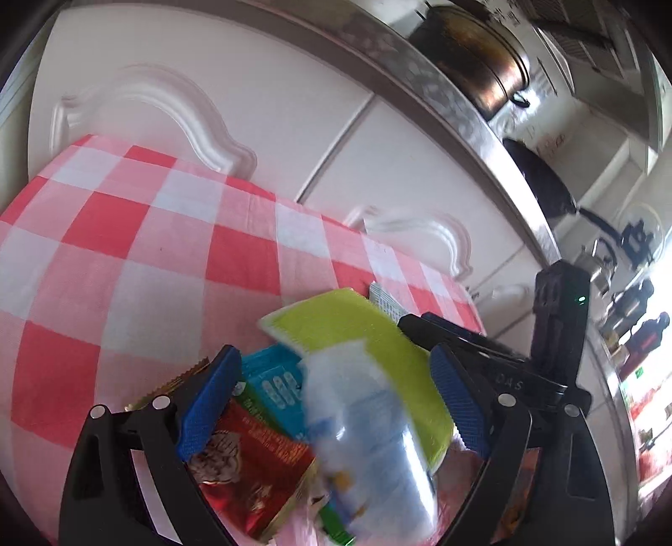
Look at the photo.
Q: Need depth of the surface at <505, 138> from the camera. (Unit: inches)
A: ~22.5 in
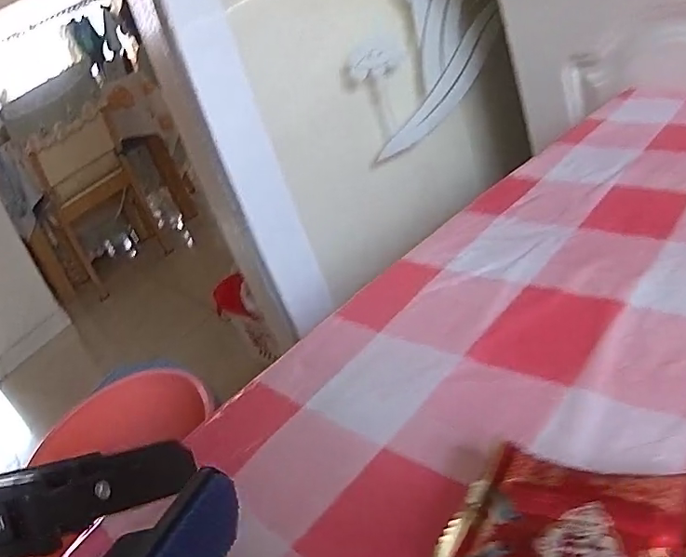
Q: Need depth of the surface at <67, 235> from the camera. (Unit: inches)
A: ~87.1 in
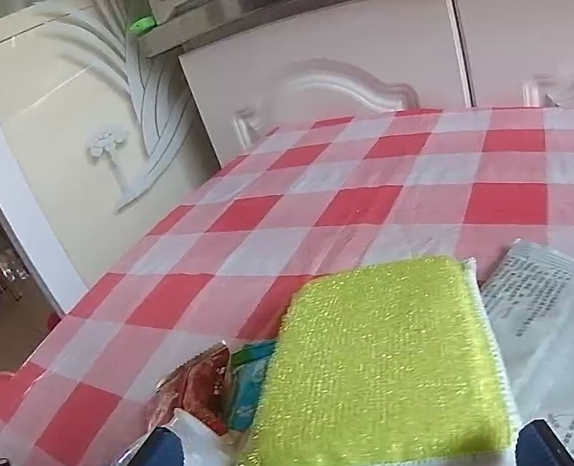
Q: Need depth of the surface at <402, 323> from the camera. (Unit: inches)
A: ~6.3 in
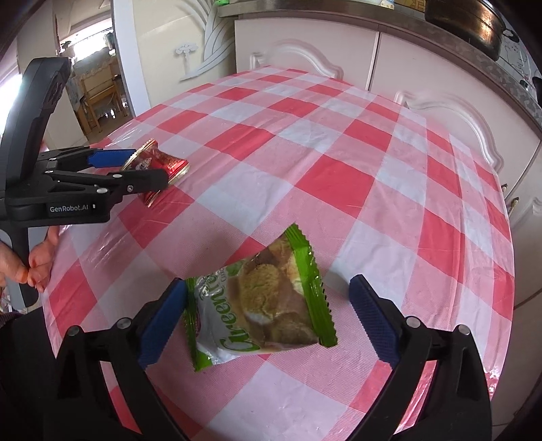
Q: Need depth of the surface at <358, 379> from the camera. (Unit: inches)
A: ~3.2 in
